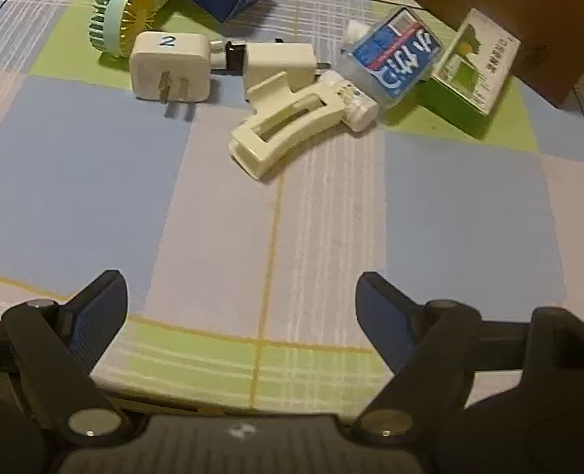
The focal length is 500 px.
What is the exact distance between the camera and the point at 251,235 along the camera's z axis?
0.319 meters

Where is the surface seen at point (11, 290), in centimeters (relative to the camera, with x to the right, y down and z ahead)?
(-17.1, 3.8, 27.3)

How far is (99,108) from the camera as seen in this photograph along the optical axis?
34.5 centimetres

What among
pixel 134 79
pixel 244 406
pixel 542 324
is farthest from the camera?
pixel 134 79

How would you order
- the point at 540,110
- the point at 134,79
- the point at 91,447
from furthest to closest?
1. the point at 540,110
2. the point at 134,79
3. the point at 91,447

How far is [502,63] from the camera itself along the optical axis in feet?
1.271

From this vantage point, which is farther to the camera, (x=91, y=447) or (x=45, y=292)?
(x=45, y=292)

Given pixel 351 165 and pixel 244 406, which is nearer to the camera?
pixel 244 406

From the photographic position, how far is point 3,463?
0.050 m

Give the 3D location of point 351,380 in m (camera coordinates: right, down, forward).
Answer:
(0.036, 0.086, 0.286)

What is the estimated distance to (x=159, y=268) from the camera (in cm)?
29.9

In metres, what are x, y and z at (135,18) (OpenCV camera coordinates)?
(-0.120, -0.167, 0.343)

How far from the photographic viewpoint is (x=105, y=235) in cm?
30.2

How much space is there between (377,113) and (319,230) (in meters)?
0.108

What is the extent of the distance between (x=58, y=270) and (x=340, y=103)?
0.735 ft

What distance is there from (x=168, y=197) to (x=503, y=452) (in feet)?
0.955

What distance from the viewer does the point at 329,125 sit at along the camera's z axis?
0.355 m

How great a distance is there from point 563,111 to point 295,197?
0.293 metres

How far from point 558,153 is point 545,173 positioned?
34mm

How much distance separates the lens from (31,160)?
1.036ft

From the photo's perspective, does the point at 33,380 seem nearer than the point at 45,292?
Yes

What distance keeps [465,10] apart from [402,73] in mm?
145

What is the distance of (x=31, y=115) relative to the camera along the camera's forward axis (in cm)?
33.3
